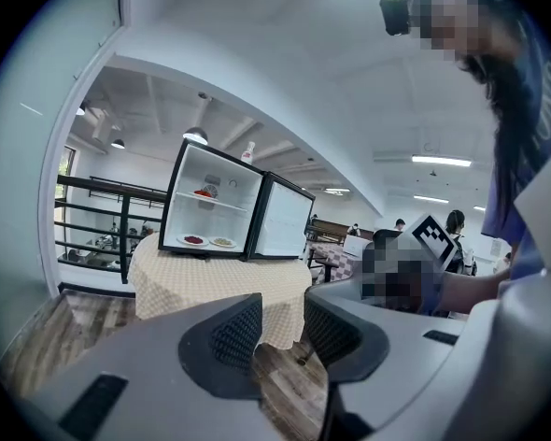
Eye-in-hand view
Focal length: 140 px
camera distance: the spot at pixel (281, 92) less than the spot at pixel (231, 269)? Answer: nope
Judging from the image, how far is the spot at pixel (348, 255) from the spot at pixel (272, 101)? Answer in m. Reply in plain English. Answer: Just about 2.19 meters.
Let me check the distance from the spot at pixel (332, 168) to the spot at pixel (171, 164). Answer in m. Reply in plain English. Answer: About 4.82 meters, straight-line.
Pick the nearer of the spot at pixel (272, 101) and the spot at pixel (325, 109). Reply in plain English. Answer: The spot at pixel (272, 101) is closest.
